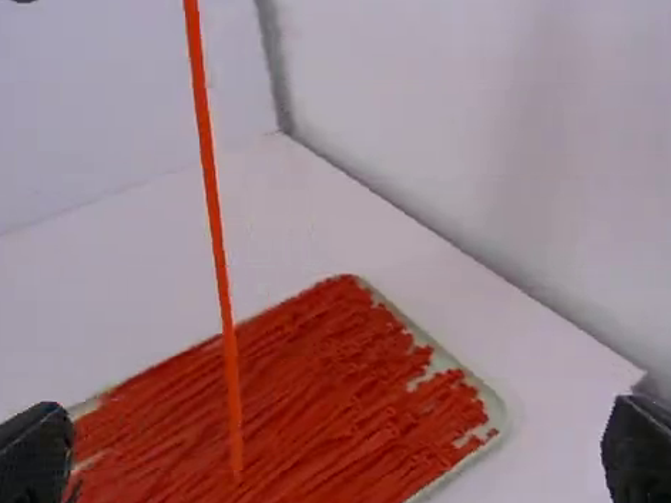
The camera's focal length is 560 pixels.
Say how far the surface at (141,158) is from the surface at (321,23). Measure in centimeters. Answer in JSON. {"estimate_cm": 34.7}
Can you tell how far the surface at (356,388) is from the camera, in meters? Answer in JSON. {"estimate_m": 0.510}
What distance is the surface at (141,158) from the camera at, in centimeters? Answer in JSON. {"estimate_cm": 87.1}
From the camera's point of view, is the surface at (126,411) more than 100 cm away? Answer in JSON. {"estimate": false}
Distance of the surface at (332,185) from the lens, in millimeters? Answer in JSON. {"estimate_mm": 828}
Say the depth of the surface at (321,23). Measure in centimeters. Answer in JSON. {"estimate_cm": 78.9}
